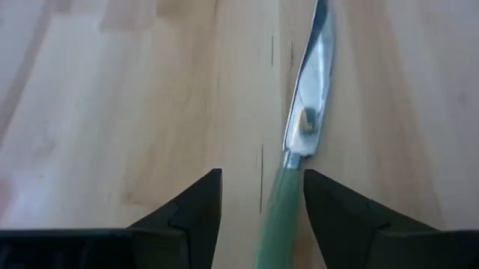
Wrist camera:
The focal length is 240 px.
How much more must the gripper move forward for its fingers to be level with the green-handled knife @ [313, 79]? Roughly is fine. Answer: Looks like 2 inches.
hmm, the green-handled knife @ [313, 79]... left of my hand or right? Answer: Right for the green-handled knife @ [313, 79].
